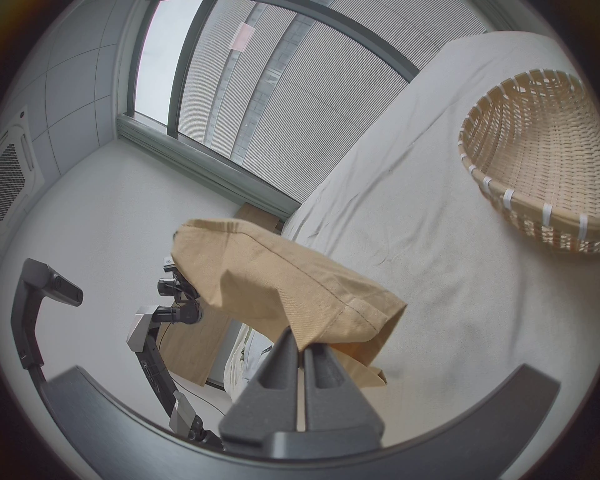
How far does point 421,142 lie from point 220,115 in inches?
60.77

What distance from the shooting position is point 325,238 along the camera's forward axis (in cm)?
58.6

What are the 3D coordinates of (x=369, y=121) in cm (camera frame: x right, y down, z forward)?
(49.7, -85.0, 93.3)

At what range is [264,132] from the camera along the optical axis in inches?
46.32

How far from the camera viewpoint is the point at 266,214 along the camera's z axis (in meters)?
1.600

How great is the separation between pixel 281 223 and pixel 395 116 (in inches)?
51.56

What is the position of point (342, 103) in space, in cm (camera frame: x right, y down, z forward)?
(30.5, -95.8, 89.9)

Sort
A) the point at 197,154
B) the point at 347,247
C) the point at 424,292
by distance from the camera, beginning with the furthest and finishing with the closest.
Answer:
the point at 197,154, the point at 347,247, the point at 424,292

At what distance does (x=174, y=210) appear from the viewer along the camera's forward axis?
119.7cm

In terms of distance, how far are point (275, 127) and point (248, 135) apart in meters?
0.266

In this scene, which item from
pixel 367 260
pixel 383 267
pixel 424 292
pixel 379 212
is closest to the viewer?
pixel 424 292

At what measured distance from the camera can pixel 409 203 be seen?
29.0 centimetres

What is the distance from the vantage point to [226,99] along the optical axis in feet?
3.300

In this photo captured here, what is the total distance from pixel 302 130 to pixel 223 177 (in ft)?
2.646

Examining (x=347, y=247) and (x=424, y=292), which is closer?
(x=424, y=292)

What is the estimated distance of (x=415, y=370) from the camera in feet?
0.439

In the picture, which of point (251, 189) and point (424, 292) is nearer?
point (424, 292)

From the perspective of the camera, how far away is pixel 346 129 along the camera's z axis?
102.3 centimetres

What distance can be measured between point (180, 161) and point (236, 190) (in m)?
0.677

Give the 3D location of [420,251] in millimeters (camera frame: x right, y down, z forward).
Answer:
(193, 16, 221)

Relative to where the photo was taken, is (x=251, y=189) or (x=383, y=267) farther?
(x=251, y=189)

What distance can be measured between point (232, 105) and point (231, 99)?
5.5 centimetres

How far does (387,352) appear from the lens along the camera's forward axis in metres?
0.182
